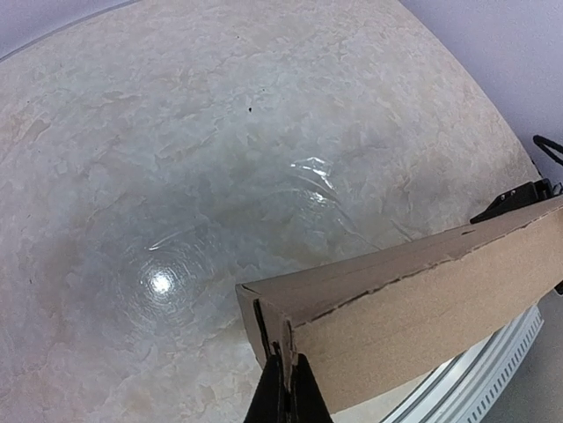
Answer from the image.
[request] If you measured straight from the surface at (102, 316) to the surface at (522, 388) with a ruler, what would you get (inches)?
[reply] 23.0
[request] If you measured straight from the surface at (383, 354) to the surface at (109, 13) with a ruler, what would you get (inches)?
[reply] 22.6
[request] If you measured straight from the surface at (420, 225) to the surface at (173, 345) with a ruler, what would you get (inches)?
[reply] 12.7
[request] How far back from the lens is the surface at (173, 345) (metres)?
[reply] 0.266
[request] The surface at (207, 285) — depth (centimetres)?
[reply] 29.3
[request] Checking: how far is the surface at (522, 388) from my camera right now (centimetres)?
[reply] 33.0
